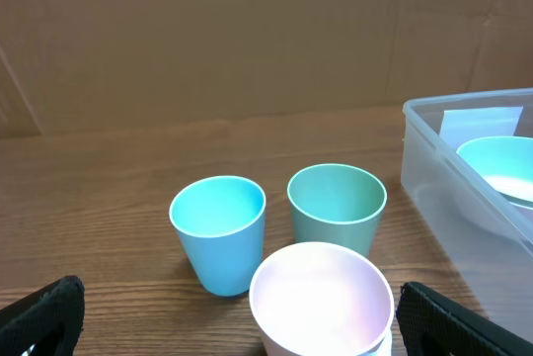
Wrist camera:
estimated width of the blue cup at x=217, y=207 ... 6cm
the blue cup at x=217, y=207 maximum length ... 10cm
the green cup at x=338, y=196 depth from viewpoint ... 29cm
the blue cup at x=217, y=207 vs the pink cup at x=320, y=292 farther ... the blue cup
